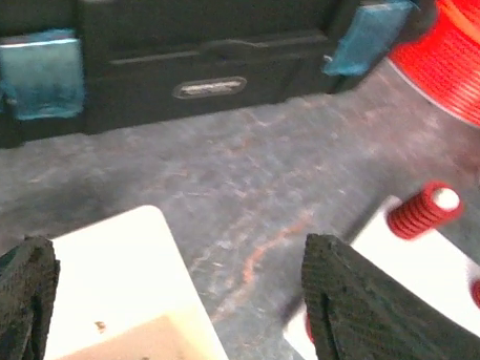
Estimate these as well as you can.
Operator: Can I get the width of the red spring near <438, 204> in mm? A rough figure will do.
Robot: 29 mm.
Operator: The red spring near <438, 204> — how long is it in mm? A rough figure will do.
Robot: 61 mm.
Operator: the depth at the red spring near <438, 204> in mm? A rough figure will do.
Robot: 303 mm.
